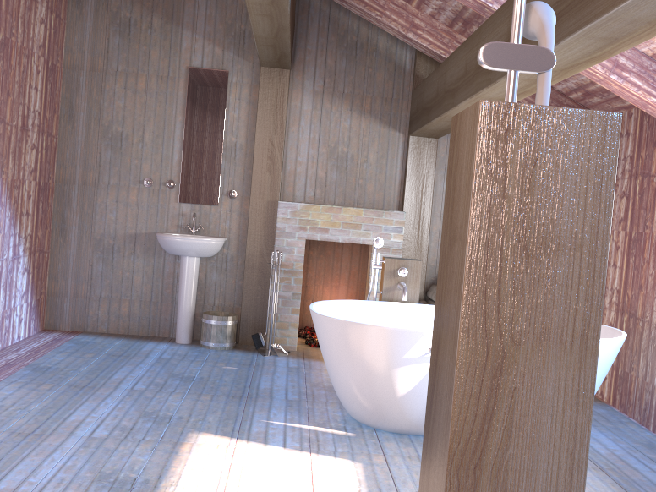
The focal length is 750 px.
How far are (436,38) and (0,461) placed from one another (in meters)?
4.38

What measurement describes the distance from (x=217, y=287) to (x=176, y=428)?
2694 mm

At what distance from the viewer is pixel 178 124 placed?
6665mm

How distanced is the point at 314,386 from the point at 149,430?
1550 mm

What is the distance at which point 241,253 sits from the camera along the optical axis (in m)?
6.75

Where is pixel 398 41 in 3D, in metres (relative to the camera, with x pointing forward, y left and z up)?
(6.71, -0.64, 1.84)

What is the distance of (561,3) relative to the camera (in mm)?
2890

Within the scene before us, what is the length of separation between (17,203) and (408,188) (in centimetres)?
324

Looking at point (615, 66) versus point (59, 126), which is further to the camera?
point (59, 126)

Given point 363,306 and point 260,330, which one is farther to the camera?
point 260,330

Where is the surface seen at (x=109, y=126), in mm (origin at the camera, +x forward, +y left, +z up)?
(6636, 1920, 1053)

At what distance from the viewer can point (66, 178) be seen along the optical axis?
665 cm

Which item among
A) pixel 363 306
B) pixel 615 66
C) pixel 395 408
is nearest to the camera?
pixel 395 408

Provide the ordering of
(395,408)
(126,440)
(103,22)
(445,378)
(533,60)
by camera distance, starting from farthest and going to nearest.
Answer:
(103,22), (395,408), (126,440), (533,60), (445,378)

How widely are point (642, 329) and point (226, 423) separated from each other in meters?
2.89

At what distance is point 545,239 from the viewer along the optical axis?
4.33 feet

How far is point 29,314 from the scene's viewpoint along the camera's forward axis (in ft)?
20.6

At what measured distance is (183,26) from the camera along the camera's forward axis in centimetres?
662

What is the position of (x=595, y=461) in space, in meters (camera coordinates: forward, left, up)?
(4.11, -1.48, -1.19)

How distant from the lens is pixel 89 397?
15.1 feet

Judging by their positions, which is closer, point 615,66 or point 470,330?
point 470,330

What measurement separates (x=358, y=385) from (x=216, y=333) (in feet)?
7.77

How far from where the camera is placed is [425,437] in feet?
5.12
